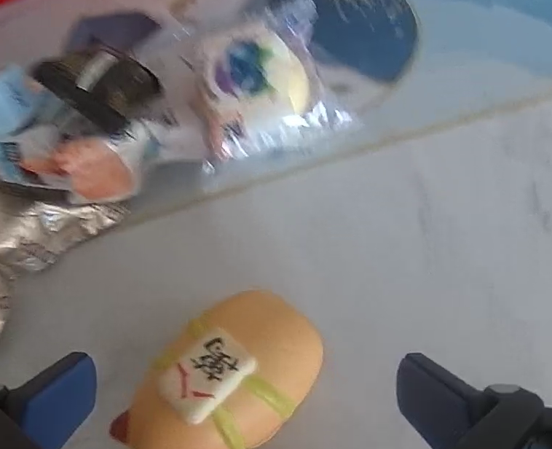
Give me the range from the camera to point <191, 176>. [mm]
That's 271 mm.

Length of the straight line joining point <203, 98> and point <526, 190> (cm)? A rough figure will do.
Approximately 17 cm.

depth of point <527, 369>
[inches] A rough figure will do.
It's roughly 8 in from the lens.

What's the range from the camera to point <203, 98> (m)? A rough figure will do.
0.27 m, roughly.

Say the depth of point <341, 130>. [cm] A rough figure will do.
29 cm from the camera.

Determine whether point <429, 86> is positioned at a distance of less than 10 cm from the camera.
No

